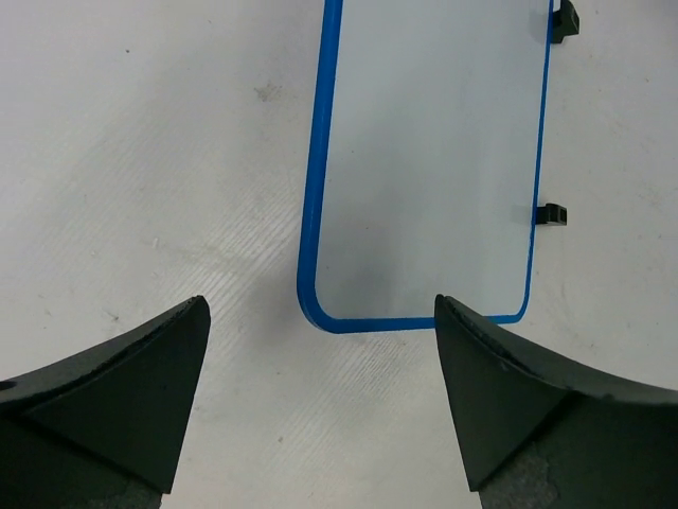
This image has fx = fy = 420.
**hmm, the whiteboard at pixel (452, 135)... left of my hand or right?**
right

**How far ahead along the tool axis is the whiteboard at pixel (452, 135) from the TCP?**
4.5 inches

